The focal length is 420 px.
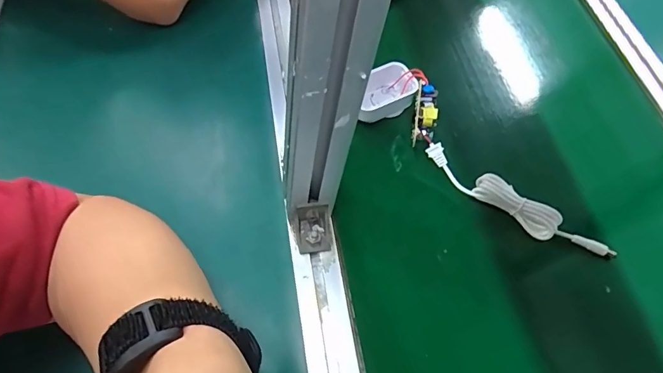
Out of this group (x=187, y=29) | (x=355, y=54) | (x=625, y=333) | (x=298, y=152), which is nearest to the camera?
(x=355, y=54)

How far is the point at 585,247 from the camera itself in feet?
1.328

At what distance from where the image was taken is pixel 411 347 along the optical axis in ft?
1.285

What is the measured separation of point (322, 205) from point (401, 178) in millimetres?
92

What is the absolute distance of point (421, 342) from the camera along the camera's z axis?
0.392 meters

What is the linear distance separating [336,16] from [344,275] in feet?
0.750

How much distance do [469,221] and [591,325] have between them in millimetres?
192

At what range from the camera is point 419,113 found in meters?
0.421

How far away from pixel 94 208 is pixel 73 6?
0.336 metres

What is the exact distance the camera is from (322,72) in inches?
8.98

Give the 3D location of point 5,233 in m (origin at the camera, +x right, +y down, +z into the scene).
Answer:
(-0.178, 0.025, 0.216)

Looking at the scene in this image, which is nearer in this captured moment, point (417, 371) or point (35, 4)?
point (417, 371)

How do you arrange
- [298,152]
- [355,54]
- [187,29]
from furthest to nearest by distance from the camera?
[187,29] > [298,152] > [355,54]

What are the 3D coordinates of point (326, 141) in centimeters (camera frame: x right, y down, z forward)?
(-0.4, -3.0, 28.5)

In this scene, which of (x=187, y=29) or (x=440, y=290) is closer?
(x=440, y=290)

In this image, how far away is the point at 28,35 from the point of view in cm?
46.5

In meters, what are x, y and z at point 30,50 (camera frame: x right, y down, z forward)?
(-0.347, -0.156, 0.468)

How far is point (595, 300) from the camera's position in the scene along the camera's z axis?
459 mm

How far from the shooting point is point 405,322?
1.291ft

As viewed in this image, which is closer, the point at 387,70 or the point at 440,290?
the point at 440,290

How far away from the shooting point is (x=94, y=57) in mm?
482

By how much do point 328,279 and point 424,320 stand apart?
10.6cm

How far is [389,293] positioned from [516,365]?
4.93 inches
